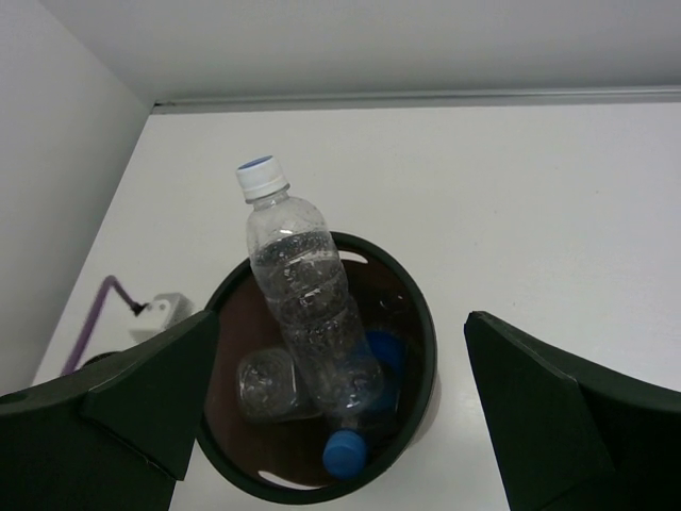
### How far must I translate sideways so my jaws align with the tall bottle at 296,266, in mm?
Left 31mm.

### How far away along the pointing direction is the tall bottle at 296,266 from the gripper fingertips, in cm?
10.3cm.

